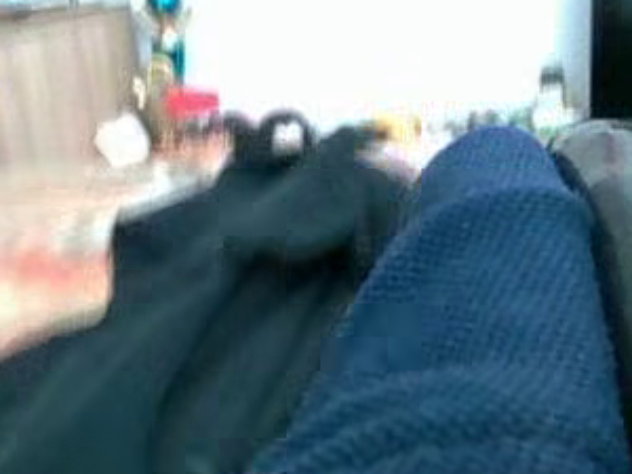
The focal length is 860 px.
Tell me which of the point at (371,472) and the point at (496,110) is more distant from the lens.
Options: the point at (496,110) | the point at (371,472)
the point at (496,110)
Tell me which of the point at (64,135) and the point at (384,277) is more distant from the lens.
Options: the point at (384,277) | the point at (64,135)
the point at (64,135)
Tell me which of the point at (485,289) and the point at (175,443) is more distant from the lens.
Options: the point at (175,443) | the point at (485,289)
the point at (175,443)
